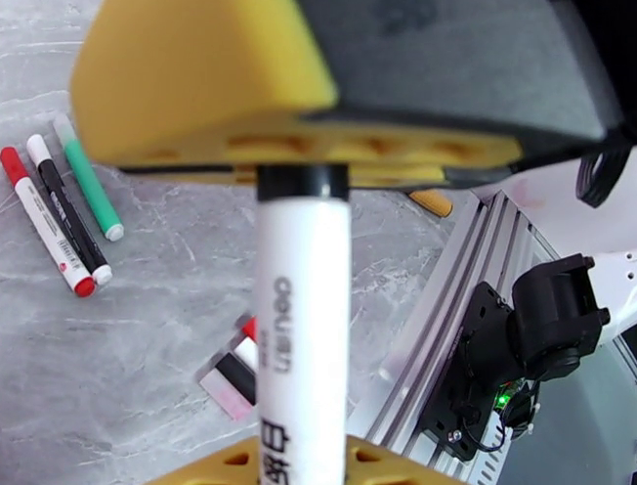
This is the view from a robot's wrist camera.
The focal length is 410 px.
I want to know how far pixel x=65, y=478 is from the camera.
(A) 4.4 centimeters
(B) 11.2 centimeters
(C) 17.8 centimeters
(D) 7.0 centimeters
C
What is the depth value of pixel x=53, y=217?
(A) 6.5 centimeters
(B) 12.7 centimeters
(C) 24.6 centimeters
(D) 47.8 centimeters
C
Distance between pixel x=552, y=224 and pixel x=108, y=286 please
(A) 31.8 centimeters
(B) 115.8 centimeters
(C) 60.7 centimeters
C
